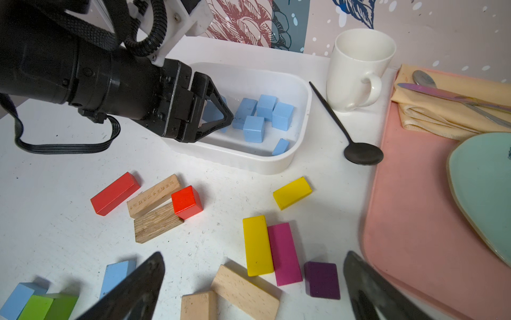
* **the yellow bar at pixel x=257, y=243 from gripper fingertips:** 4.7 in
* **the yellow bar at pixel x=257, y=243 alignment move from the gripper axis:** 0.1 in right; 3.4 in down
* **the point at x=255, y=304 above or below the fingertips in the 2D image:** below
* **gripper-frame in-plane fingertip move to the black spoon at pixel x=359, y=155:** 6.0 in right; 1.0 in down
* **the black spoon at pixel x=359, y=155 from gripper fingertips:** 9.2 in
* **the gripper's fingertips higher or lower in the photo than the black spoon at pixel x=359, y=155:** lower
